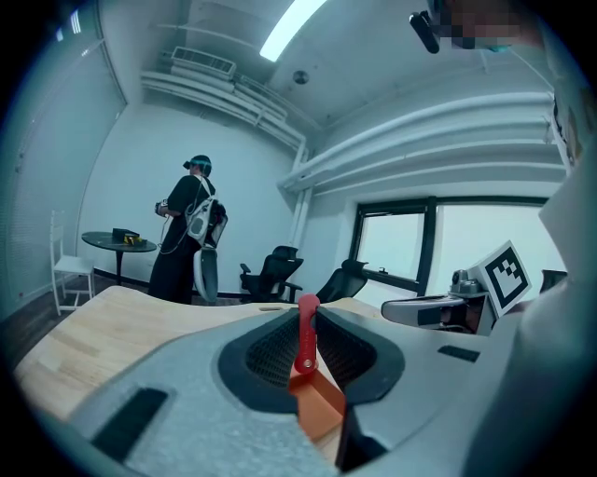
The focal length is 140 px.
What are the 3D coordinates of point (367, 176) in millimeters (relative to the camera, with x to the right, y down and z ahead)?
(757, -710, 1445)

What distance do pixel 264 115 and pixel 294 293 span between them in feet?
7.705

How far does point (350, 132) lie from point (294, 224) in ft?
5.279

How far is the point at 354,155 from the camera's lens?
1.244 m

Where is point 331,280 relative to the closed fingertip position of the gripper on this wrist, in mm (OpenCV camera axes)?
(320, 409, 1372)

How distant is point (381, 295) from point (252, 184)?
7.476 ft

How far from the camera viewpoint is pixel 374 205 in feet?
5.296

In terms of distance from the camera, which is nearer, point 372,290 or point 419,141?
point 419,141

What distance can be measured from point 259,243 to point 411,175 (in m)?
2.107

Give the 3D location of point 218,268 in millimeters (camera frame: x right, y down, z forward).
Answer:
(-1165, 426, 1799)

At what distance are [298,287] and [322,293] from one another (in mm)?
262

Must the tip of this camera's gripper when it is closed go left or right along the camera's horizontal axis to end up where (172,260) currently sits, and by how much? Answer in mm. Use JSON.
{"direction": "left", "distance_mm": 940}

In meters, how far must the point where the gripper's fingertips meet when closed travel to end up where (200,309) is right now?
0.545

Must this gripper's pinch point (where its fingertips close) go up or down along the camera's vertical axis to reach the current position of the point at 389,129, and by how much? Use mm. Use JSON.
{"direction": "up", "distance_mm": 870}

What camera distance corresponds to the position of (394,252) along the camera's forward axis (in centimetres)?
137.3

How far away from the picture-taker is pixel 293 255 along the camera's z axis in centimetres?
158.2

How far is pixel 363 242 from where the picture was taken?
5.629 ft

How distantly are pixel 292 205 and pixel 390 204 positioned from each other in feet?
5.167

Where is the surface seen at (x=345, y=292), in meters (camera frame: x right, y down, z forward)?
(0.402, 0.489, 1.210)

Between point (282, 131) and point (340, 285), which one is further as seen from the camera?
point (282, 131)

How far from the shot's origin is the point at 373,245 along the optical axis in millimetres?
1592

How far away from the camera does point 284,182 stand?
2.098 m

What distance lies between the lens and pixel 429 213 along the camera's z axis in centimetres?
105.5

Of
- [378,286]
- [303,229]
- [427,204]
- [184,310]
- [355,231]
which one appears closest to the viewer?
[184,310]

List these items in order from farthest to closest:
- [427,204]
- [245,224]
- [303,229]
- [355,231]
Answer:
[303,229], [245,224], [355,231], [427,204]

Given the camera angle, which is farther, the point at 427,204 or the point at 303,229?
the point at 303,229

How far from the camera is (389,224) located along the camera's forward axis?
1.477 metres
